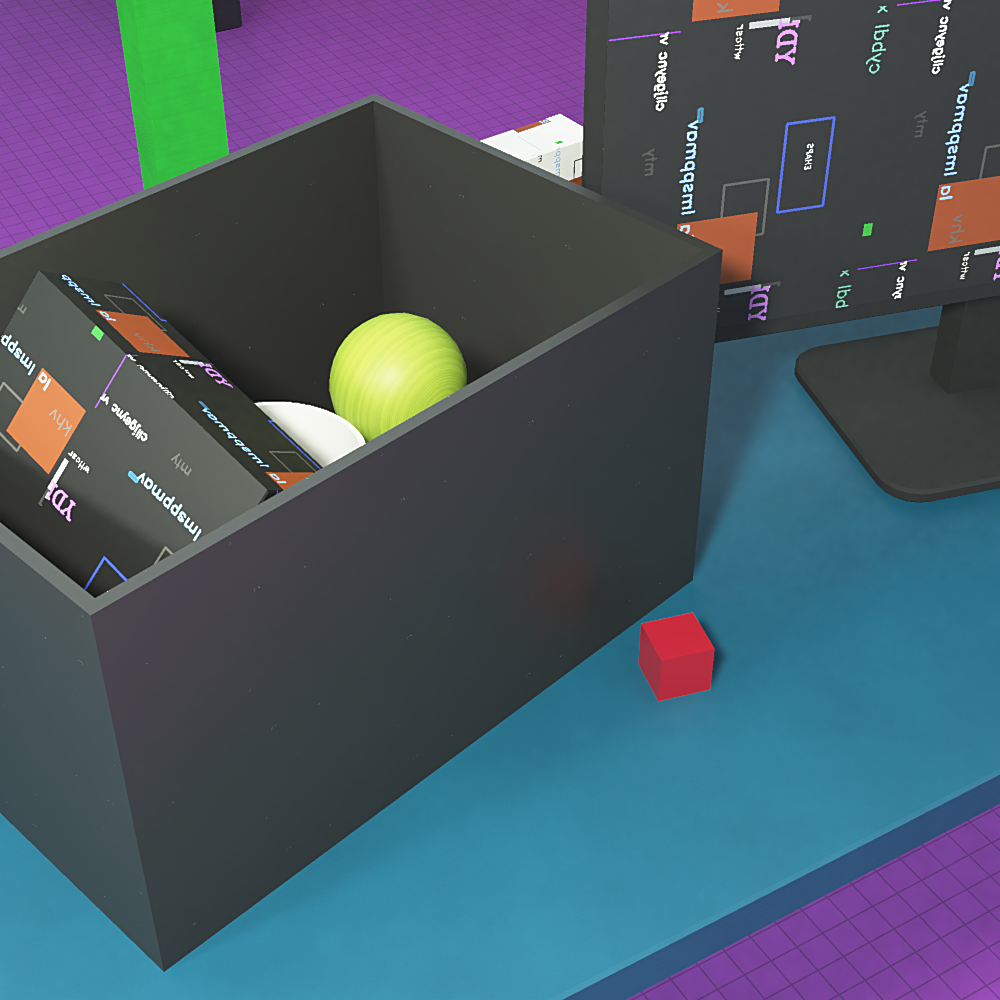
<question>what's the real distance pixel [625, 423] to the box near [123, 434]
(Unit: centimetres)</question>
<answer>25.7 centimeters</answer>
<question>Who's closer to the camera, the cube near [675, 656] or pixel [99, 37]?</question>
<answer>The cube near [675, 656]</answer>
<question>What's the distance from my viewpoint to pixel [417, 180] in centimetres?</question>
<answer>98.8 centimeters</answer>
